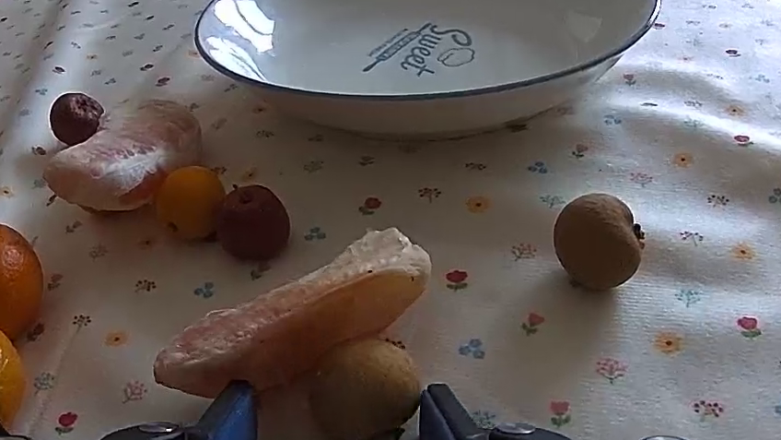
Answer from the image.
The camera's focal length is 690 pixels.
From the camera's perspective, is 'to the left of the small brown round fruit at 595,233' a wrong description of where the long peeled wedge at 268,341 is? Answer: no
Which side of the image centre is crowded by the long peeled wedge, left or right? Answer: left
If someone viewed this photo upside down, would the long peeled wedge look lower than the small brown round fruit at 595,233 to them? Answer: no
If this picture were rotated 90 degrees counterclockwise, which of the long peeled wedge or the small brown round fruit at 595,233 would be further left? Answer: the small brown round fruit
